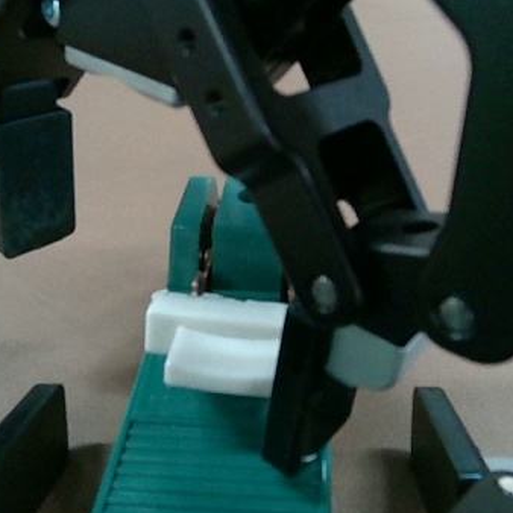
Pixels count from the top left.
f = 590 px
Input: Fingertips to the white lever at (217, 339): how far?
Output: 5.5 cm, roughly.
